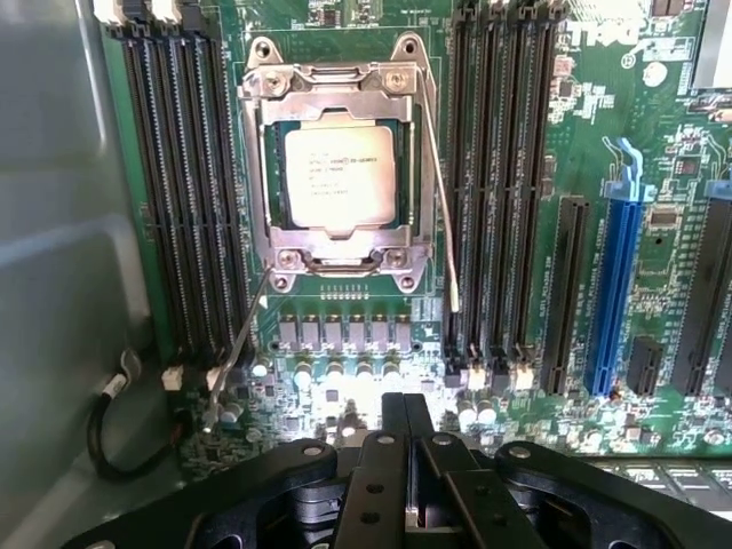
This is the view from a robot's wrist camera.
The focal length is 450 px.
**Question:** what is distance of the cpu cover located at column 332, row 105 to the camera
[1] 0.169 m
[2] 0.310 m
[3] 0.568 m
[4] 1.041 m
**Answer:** 1

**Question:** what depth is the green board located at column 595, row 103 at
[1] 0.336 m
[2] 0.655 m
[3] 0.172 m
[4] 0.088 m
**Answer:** 3

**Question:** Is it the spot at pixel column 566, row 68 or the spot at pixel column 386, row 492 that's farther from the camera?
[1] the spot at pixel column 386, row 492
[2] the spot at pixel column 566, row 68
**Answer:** 2

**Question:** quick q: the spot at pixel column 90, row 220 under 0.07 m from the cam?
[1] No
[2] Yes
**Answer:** 1

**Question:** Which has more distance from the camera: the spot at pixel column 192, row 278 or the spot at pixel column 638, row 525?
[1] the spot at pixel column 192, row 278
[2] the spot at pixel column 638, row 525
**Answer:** 1

